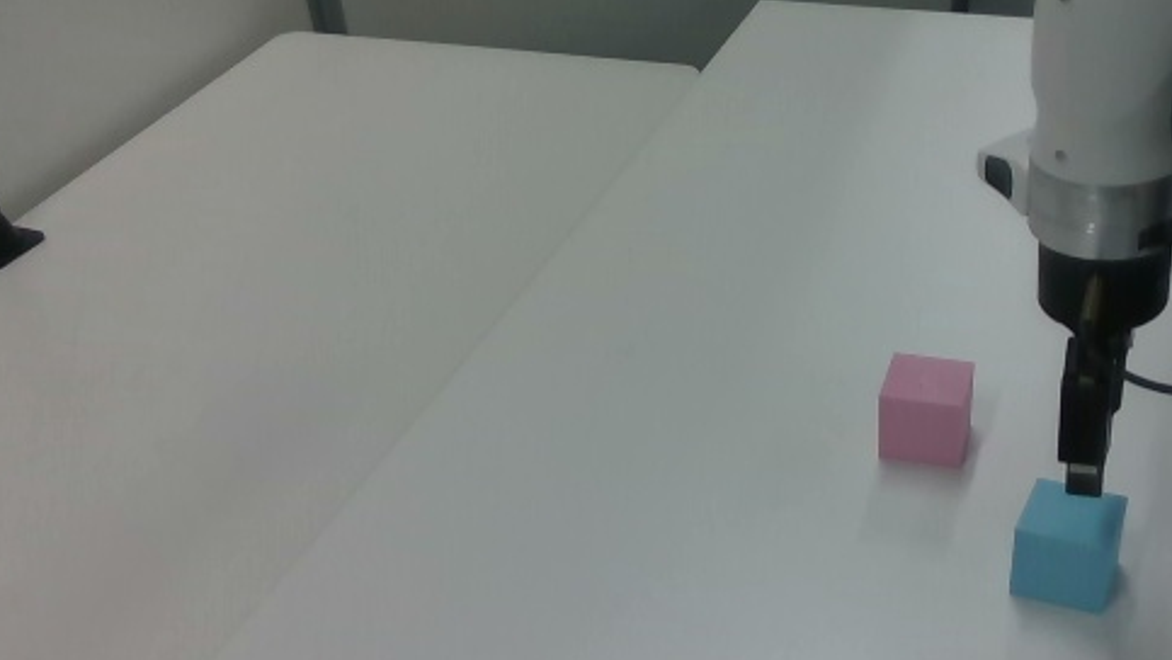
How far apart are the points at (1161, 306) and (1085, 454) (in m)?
0.096
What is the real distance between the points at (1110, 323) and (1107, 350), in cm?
1.9
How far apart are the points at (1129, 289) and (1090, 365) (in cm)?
5.0
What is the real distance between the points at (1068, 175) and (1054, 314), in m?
0.097
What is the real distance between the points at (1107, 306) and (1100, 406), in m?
0.057
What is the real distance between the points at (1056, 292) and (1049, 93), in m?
0.128
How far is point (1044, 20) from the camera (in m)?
0.759
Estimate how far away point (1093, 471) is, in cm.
89.3
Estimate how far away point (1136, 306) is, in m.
0.842
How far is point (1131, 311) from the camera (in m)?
0.843
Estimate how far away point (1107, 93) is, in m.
0.753
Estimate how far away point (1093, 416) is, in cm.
85.0
